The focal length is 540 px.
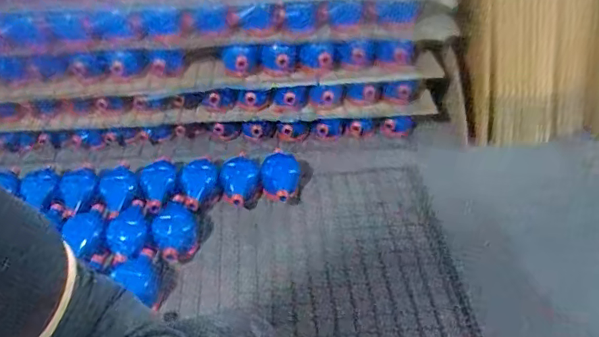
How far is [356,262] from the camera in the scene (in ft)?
3.404

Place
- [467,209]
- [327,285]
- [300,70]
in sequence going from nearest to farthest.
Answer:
[327,285], [467,209], [300,70]

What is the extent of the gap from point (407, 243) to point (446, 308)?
16.0 centimetres

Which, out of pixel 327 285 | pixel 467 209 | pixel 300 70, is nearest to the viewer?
pixel 327 285

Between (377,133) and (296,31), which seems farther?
(377,133)

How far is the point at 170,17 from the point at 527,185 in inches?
32.51

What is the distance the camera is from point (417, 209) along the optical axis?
3.763 feet

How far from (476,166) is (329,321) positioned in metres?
0.496

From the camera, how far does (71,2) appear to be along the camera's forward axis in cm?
110.5

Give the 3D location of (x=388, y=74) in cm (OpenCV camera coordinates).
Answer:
(20.5, -21.7, 125.1)

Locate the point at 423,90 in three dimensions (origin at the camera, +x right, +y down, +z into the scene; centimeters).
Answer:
(29.0, -18.3, 127.9)

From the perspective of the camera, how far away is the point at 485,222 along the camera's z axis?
3.621 ft

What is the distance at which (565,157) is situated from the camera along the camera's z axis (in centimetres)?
116.4

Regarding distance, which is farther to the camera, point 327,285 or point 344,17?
point 344,17

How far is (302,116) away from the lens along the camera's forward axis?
1.265m

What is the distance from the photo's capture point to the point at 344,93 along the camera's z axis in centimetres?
127.0

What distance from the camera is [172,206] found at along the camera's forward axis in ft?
3.489

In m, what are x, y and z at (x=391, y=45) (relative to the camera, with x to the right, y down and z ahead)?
(0.204, -0.275, 1.210)

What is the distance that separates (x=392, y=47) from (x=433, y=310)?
1.924 feet

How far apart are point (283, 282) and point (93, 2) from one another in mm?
694

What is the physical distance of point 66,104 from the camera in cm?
123.9

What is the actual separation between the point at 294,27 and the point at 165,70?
0.304m

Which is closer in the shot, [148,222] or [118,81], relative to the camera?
[148,222]
